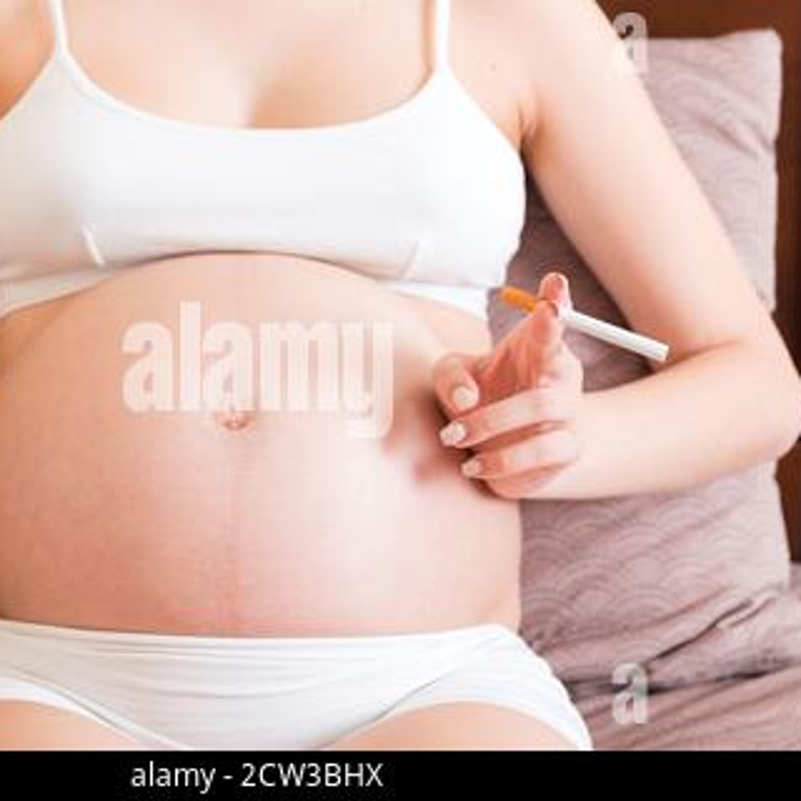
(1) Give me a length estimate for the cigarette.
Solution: 86 mm.
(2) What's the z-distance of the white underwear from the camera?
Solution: 1100 mm.
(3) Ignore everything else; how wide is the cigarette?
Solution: 8 mm.
